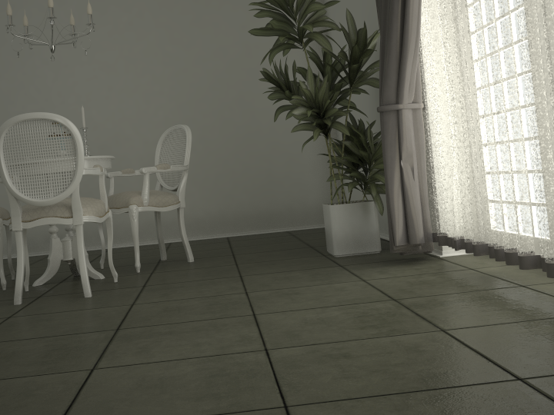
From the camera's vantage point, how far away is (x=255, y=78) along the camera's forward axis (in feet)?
23.2

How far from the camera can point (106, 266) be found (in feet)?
17.6

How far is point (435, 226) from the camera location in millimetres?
4187

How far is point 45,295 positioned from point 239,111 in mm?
3505

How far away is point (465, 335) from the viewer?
2.33 meters

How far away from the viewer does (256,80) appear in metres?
7.09

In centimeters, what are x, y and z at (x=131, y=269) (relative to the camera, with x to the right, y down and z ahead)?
(-107, 45, 502)

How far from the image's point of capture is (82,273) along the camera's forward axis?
3.88 m

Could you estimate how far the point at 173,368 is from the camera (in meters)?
2.23

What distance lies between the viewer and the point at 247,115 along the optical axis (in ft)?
23.3

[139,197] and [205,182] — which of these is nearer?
[139,197]

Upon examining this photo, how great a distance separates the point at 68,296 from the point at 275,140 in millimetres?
3587

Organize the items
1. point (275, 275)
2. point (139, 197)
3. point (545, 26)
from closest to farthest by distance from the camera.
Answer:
point (545, 26) < point (275, 275) < point (139, 197)

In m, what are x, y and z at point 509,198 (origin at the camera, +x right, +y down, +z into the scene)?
(1.03, -0.04, 3.04)

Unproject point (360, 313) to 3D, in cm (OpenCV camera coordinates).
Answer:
(34, 43, 281)

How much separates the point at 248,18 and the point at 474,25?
4.25 metres

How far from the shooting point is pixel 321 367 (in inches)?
82.7

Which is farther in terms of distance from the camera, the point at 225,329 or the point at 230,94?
the point at 230,94

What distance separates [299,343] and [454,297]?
89 cm

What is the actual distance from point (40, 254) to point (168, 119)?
1.90 metres

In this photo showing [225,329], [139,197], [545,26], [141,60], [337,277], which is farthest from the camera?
[141,60]

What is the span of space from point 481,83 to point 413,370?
65.5 inches

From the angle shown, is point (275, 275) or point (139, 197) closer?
point (275, 275)
